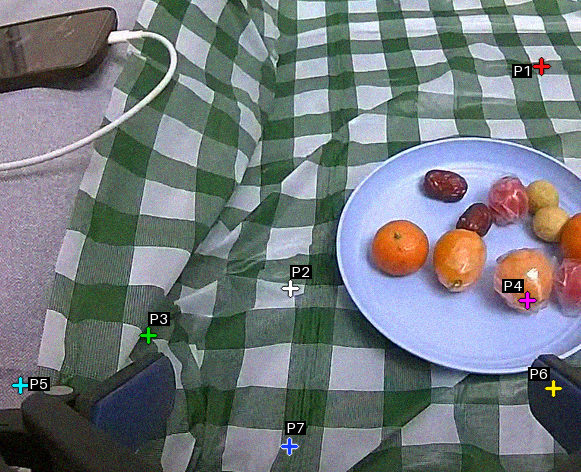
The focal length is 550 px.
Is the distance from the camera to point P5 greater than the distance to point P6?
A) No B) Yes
B) Yes
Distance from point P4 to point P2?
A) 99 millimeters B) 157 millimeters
B) 157 millimeters
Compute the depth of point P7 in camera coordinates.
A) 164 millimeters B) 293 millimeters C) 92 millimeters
B) 293 millimeters
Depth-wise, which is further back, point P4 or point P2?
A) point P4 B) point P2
B) point P2
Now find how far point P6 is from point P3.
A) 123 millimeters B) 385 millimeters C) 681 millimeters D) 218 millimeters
D) 218 millimeters
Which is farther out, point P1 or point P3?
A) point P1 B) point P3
A) point P1
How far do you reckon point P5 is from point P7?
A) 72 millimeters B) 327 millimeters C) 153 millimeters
C) 153 millimeters
